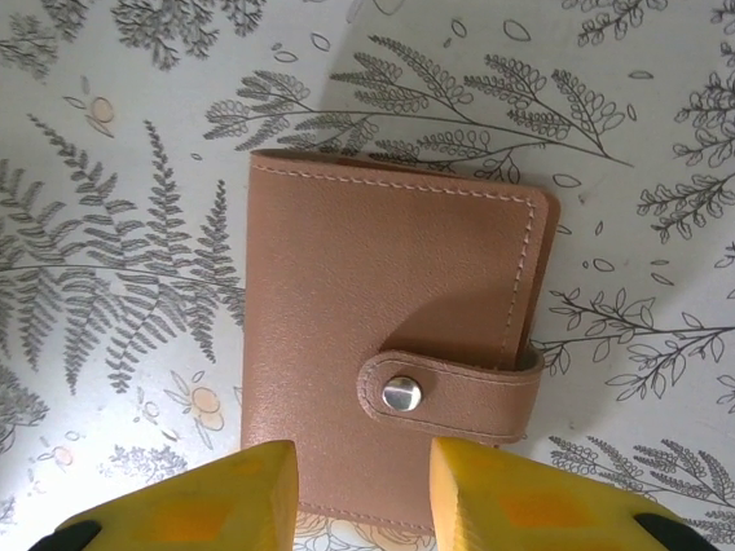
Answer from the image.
How far am I from the holder at <382, 351>, measured at the fingertips? In centimetres, please. A rough figure will do. Don't use digits. four centimetres
Please find the distance between the strap at <452, 388> and the gripper's fingertips. In centimetres, please. A rough figure will do. Don't use digits. four centimetres
